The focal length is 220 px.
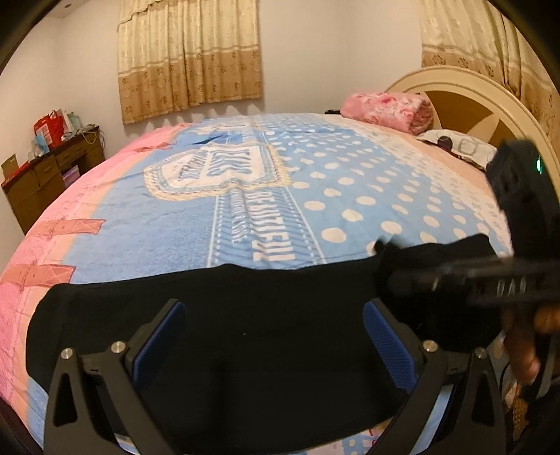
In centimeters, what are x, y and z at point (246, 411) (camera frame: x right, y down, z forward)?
(-1.8, 11.4, 10.7)

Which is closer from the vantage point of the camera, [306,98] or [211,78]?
[211,78]

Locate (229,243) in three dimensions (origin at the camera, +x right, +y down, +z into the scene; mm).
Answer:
(-53, 5, 249)

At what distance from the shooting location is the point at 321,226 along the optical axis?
0.270 meters

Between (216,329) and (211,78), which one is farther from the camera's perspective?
(211,78)

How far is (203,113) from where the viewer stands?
182.4 centimetres

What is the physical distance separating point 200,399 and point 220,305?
8.3cm

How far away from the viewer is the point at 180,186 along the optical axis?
0.378 metres

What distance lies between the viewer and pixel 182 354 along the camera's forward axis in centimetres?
13.8

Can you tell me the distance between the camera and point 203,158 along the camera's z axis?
1.588 ft

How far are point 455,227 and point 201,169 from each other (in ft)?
1.669

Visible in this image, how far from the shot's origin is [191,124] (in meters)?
1.024

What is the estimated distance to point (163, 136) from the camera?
31.70 inches

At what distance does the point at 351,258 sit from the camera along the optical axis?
0.224m

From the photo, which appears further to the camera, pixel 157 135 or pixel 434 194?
pixel 157 135

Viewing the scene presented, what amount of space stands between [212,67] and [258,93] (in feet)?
1.768

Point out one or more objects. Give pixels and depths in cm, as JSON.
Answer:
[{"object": "fuzzy printed blanket", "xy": [350, 196], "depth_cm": 33.3}]

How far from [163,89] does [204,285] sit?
2226 mm
